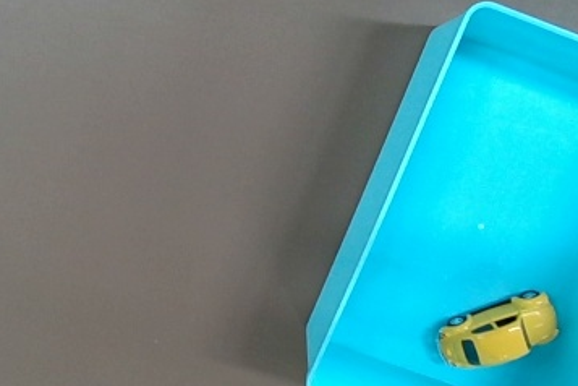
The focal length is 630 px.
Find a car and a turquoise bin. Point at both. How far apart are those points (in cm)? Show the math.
Car: at (494, 334), depth ~ 54.7 cm
Turquoise bin: at (549, 162), depth ~ 55.2 cm
Gap across the image ~ 16.0 cm
Depth gap = 55.2 - 54.7 = 0.5 cm
Distance = sqrt(gap across the image**2 + depth gap**2) = sqrt(16.0**2 + 0.5**2) = 16.0 cm
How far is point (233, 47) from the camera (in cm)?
54.0
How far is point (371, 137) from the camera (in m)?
0.553
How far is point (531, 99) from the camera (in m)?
0.541
